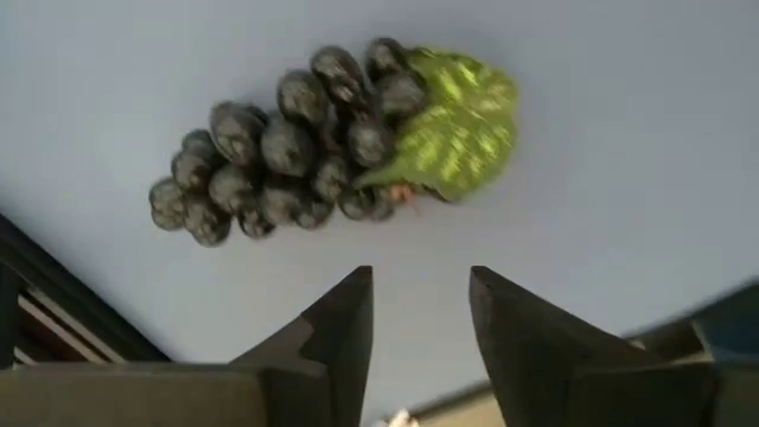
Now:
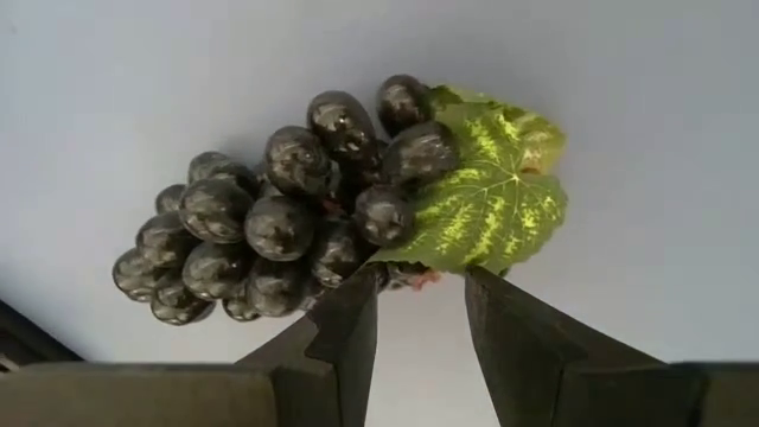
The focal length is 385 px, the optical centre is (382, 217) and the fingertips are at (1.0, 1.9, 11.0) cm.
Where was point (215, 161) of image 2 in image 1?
[233, 106]
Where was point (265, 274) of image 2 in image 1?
[275, 188]
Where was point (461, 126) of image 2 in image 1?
[432, 74]
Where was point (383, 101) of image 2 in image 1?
[370, 58]
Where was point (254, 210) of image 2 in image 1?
[269, 132]
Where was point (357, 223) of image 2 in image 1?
[349, 149]
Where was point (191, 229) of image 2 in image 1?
[221, 149]
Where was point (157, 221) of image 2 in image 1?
[186, 152]
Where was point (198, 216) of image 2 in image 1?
[227, 138]
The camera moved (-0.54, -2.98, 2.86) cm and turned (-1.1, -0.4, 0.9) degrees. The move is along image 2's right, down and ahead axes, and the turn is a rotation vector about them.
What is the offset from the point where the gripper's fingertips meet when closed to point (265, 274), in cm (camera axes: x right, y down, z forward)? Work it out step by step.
Same point in image 1: (275, 188)
Lens distortion: small
Without the rotation = (275, 188) rotated by (1.1, 0.4, -0.9) degrees = (277, 182)
Parallax in y = 182 - 274 = -92 px
Pixels from centre = 182 - 217 = -35 px
Depth = (focal length · move down - pixels from centre · move ahead) / parallax = (385 · (-2.98) - (-35) · 2.86) / (-92) = (-1147.3 - (-100.1)) / (-92) = -1047.2 / (-92) = 11.4 cm
Right of the camera = (x - centre x) · depth / focal length = (265 - 382) · 11.4 / 385 = -3.5 cm
Down from the camera = (y - centre y) · depth / focal length = (274 - 217) · 11.4 / 385 = 1.7 cm
Offset = (right, down, depth) - fingertips = (-3.5, 1.7, 11.4) - (1.0, 1.9, 11.0) = (-4.5, -0.2, 0.4) cm
Is that point where the fingertips would close? maybe
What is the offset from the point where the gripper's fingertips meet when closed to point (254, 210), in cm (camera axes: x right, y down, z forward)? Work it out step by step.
Same point in image 1: (269, 132)
Lens distortion: small
Without the rotation = (269, 132) rotated by (1.1, 0.4, -0.9) degrees = (270, 126)
Parallax in y = 126 - 210 = -84 px
Pixels from centre = 126 - 217 = -91 px
Depth = (focal length · move down - pixels from centre · move ahead) / parallax = (385 · (-2.98) - (-91) · 2.86) / (-84) = (-1147.3 - (-260.26)) / (-84) = -887.04 / (-84) = 10.6 cm
Right of the camera = (x - centre x) · depth / focal length = (254 - 382) · 10.6 / 385 = -3.5 cm
Down from the camera = (y - centre y) · depth / focal length = (210 - 217) · 10.6 / 385 = -0.2 cm
Offset = (right, down, depth) - fingertips = (-3.5, -0.2, 10.6) - (1.0, 1.9, 11.0) = (-4.5, -2.1, -0.4) cm
Is that point where the fingertips would close? no
